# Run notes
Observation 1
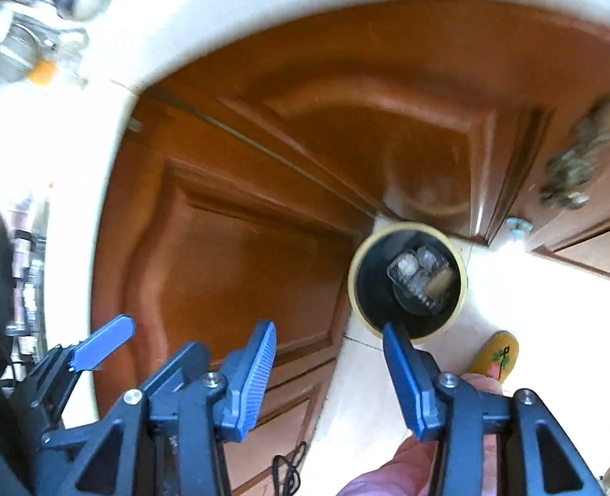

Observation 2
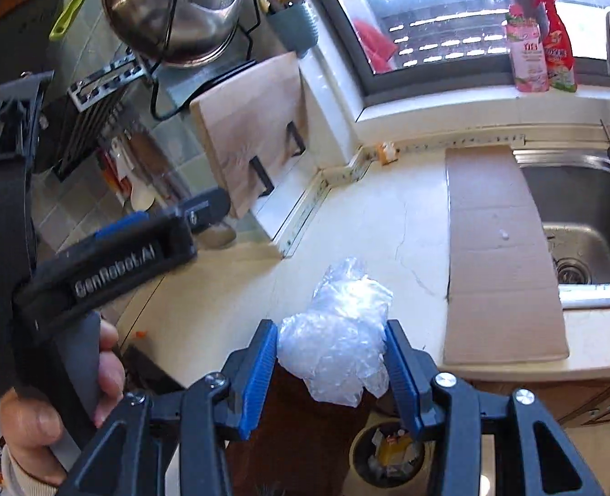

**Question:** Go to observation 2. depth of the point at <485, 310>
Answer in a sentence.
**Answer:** Seen from the camera, the point at <485, 310> lies at a depth of 0.299 m.

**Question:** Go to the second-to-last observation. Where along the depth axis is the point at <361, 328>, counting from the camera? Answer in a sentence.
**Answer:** Looking through the camera, the point at <361, 328> is about 0.777 m away.

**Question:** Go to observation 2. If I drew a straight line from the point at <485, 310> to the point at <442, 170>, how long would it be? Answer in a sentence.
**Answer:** A string stretched from the point at <485, 310> to the point at <442, 170> would measure 0.374 m.

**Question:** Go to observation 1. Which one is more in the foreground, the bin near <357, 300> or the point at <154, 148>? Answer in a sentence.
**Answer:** Comparing the bin near <357, 300> with the point at <154, 148>, the nearer to the camera is the point at <154, 148>.

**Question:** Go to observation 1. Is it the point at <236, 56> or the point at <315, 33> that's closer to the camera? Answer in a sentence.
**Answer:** Of the point at <236, 56> and the point at <315, 33>, the shallower in depth is the point at <315, 33>.

